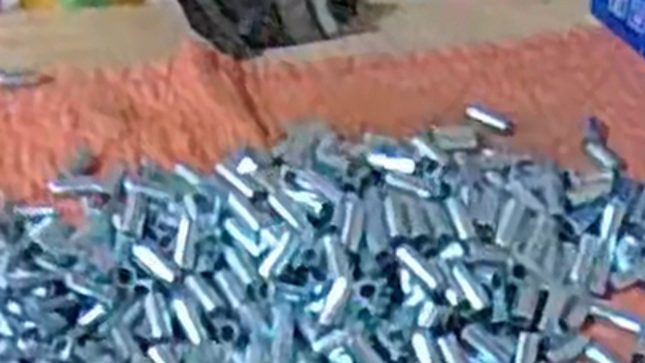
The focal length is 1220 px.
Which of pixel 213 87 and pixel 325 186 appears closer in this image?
pixel 325 186

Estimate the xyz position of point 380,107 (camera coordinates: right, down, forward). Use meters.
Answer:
(0.044, -0.056, 0.935)

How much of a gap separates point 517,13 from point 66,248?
482 mm

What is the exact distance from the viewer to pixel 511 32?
1040 mm

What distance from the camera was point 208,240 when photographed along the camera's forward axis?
767 mm

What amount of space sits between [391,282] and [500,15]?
1.307 ft

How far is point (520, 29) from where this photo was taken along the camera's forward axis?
3.417 feet

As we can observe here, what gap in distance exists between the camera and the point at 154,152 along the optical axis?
34.47 inches

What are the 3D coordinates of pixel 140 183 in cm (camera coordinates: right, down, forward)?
(-12.0, 0.1, 80.9)

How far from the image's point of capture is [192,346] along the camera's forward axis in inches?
28.07

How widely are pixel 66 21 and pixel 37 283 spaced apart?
345mm

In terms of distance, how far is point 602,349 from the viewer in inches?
28.96

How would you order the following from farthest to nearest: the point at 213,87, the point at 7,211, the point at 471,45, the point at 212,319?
the point at 471,45, the point at 213,87, the point at 7,211, the point at 212,319

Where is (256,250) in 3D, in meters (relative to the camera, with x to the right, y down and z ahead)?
(-0.041, 0.043, 0.756)

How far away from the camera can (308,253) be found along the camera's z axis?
751 mm

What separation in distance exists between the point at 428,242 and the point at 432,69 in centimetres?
26.1

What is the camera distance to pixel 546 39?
3.375ft

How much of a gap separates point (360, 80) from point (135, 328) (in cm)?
32.7

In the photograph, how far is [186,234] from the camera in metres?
0.771

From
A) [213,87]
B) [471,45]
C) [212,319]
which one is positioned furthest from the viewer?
[471,45]

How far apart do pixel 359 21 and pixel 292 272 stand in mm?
354

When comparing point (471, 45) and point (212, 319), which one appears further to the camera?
point (471, 45)
